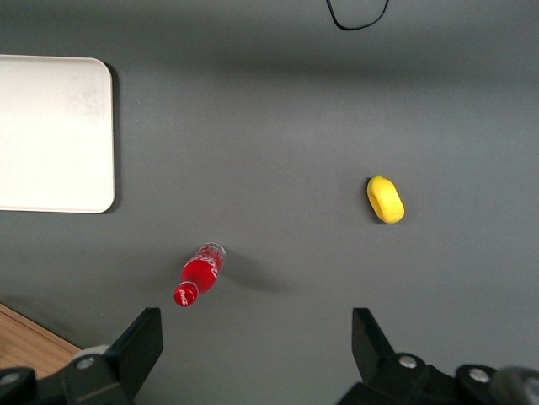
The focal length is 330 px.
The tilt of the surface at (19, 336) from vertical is 7°.
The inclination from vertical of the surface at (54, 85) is 90°.
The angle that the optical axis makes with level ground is 83°.
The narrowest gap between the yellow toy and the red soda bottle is 0.27 meters.
